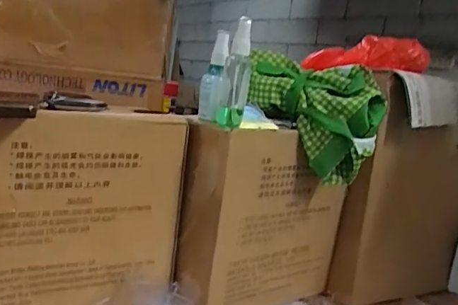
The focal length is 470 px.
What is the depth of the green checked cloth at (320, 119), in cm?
66.8
